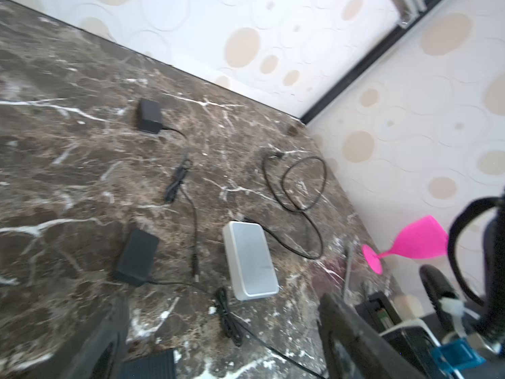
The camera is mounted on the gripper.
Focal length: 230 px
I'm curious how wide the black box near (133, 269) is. 3.5 centimeters, roughly.
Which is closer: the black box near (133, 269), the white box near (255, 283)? That's the black box.
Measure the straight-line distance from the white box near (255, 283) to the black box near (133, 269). Approximately 16.8 centimeters.
